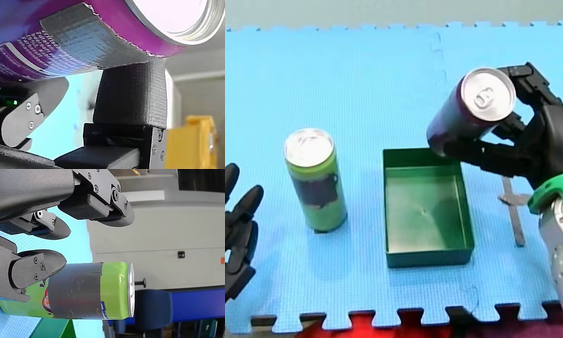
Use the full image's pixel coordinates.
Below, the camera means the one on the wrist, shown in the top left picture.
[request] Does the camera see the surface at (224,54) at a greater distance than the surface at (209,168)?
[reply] yes
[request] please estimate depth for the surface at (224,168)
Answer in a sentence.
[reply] Judging by eye, the surface at (224,168) is 1.63 meters from the camera.
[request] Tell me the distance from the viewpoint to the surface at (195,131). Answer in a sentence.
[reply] The surface at (195,131) lies at roughly 1.54 meters from the camera.
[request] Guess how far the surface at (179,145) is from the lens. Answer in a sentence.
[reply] Seen from the camera, the surface at (179,145) lies at a depth of 1.56 meters.
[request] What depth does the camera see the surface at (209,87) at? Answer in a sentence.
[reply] In this image, the depth of the surface at (209,87) is roughly 1.76 meters.
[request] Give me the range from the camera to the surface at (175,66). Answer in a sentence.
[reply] From the viewpoint of this photo, the surface at (175,66) is 1.90 meters away.
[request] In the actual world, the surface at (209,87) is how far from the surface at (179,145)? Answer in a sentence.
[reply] The straight-line distance between the surface at (209,87) and the surface at (179,145) is 0.32 meters.
